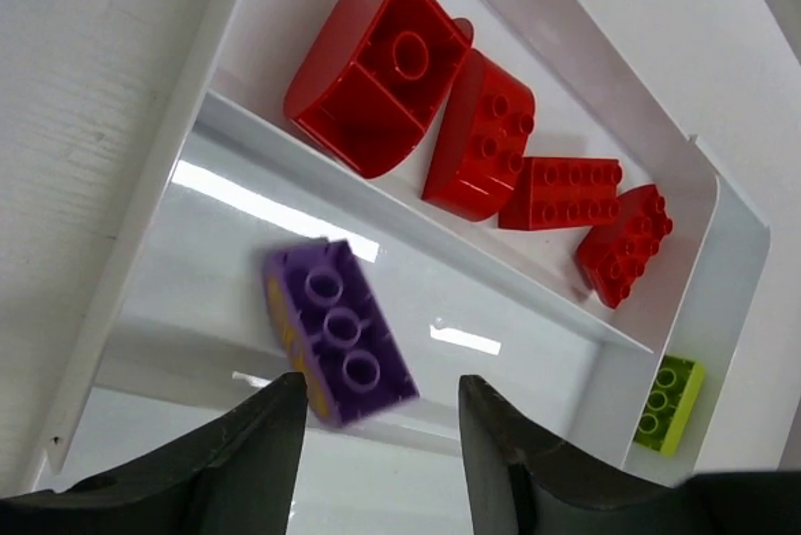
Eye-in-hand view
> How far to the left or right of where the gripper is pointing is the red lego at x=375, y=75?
4 mm to the left
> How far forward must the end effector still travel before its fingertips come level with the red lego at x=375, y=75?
65 mm
